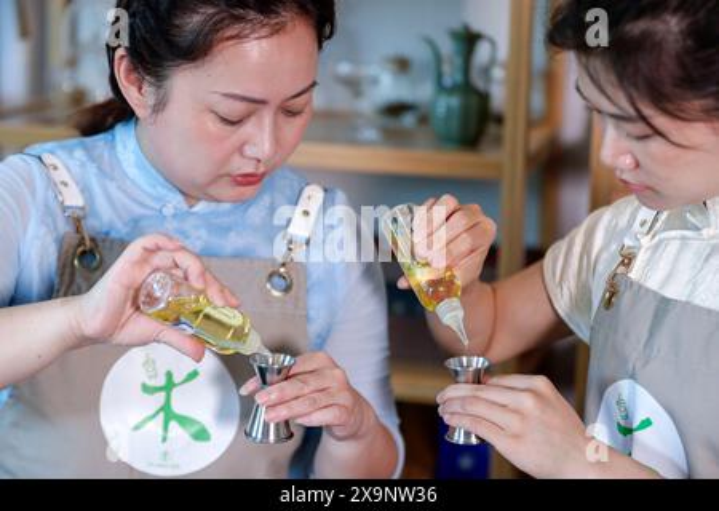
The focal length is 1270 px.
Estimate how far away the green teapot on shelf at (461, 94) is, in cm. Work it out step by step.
Edges: (458, 26), (469, 147)
Actual size ≈ 24.6 cm
Apparent size = √((469 - 458)² + (147 - 26)²) = 121 px
Depth = focal length × actual size / apparent size = 1270 × 24.6 / 121 = 258.2 cm
